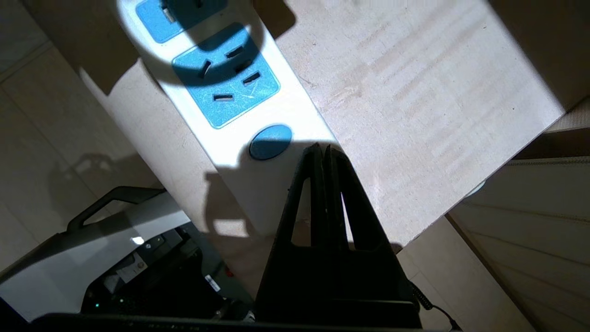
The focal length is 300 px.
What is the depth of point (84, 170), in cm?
83.9
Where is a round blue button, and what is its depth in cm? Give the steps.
Location: (271, 141)
Edges: (249, 153), (291, 132)
Span in pixels = √((291 − 249)² + (153 − 132)²) = 47 px
Real span ≈ 2.1 cm
Depth = focal length × real span / span in pixels = 300 × 2.1 / 47 = 13.4 cm
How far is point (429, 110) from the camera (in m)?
0.174
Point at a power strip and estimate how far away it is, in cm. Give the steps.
Location: (215, 62)
Edges: (186, 122), (284, 58)
Span in pixels = √((284 − 186)² + (122 − 58)²) = 117 px
Real span ≈ 5.2 cm
Depth = focal length × real span / span in pixels = 300 × 5.2 / 117 = 13.3 cm
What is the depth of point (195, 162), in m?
0.159
